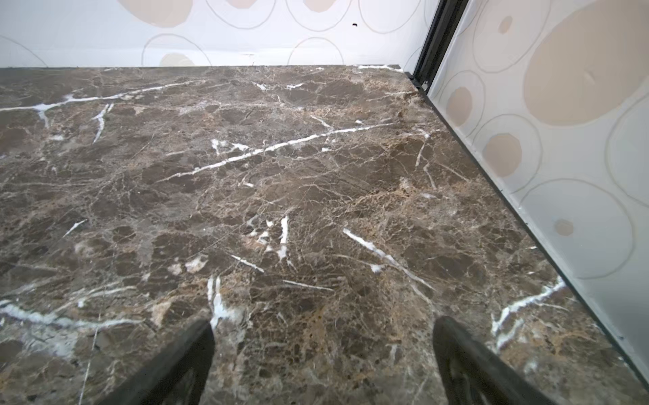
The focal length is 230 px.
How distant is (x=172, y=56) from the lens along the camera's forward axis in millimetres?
352

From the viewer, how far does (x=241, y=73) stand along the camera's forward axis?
353mm

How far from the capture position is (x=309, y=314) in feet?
0.543

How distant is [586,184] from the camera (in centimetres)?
23.3

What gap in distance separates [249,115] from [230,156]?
0.072 metres

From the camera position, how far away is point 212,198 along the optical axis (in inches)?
8.53

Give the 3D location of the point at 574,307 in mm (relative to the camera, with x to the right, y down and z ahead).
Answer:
(203, 81, 184)

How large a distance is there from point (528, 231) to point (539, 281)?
5.4 cm

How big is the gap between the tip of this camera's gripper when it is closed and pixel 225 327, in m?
0.097

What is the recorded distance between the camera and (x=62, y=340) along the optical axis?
0.145 metres

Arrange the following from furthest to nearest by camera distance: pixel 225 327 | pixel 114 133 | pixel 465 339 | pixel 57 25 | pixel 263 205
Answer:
pixel 57 25
pixel 114 133
pixel 263 205
pixel 225 327
pixel 465 339

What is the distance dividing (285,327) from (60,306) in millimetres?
154

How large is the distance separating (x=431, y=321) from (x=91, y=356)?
8.96 inches

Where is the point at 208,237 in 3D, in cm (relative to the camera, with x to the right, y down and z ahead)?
(-9.8, 2.9, 19.3)

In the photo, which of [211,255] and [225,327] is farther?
[211,255]

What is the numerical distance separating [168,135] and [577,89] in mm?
443

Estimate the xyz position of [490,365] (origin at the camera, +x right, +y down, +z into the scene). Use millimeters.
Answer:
(50, 45, 67)

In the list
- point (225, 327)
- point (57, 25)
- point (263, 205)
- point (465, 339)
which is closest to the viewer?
point (465, 339)

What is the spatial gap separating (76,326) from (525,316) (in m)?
0.322

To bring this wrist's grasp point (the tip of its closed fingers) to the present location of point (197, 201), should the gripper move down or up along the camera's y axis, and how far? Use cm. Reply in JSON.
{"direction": "up", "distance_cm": 5.0}

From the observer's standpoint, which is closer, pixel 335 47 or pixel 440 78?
pixel 335 47

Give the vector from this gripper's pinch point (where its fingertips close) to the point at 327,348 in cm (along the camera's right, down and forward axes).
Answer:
(0.2, 4.3, 5.9)

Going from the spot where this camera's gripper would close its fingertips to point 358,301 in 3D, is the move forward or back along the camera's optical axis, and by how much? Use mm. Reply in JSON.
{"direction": "forward", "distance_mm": 78}

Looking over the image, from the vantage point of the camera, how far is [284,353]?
0.151m

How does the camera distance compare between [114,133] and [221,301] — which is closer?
[221,301]

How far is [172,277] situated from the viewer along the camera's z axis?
6.79 inches

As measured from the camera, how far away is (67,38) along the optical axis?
31.7 cm
